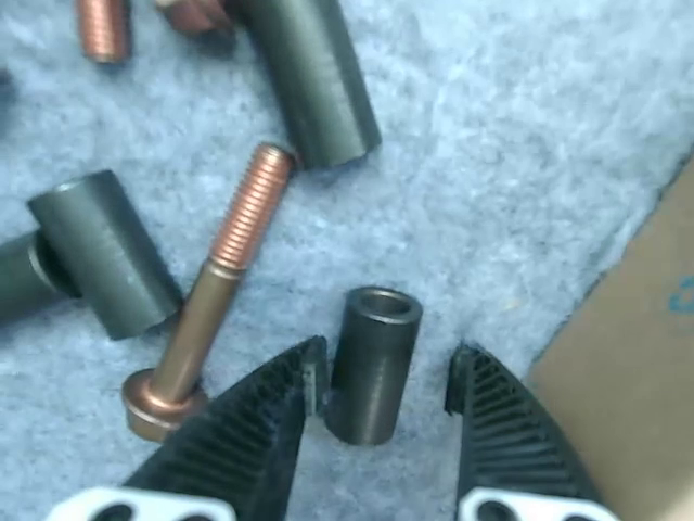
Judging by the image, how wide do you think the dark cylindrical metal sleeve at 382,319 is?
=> Approximately 1.7 centimeters
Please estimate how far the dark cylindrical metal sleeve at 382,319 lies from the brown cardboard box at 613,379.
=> Approximately 4.7 centimeters
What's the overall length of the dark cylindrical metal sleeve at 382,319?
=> Approximately 3.7 centimeters
